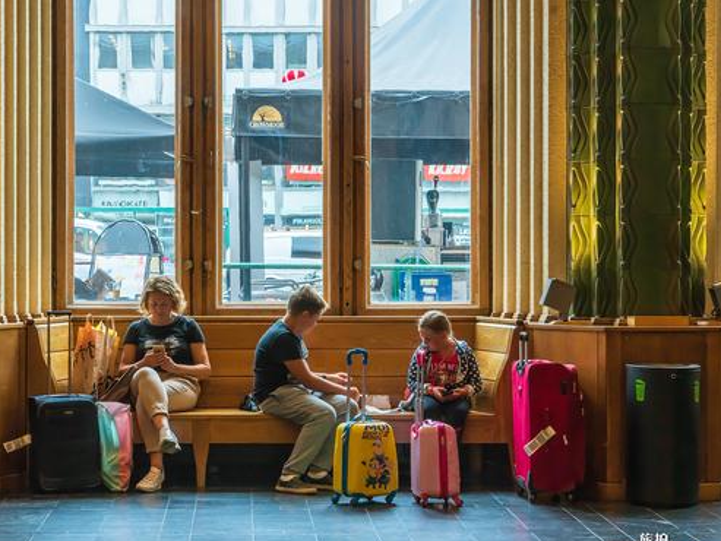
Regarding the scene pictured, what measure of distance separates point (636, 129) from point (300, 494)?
2.66 meters

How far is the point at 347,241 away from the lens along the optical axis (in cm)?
827

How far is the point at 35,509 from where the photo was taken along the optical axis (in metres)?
6.46

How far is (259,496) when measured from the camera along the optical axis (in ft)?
22.7

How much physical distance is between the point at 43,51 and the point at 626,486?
169 inches

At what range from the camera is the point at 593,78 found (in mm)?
7257

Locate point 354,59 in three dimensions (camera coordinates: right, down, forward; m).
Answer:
(-0.04, -1.34, 8.28)

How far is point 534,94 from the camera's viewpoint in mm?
7695

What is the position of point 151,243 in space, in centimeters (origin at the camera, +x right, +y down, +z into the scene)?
(-133, -17, 824)

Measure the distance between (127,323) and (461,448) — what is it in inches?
85.6

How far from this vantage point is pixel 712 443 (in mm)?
6877

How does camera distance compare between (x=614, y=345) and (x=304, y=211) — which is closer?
(x=614, y=345)

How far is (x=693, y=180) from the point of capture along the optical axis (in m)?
7.11

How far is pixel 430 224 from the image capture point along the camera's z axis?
8.35 metres

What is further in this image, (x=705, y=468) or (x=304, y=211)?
(x=304, y=211)

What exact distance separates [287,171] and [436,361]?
172cm

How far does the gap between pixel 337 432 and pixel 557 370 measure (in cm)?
118

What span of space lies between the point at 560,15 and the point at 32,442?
12.5 ft

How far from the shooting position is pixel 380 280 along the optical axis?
833 centimetres

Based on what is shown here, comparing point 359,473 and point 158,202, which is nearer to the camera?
point 359,473

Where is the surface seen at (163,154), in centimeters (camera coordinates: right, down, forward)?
(-125, -74, 821)
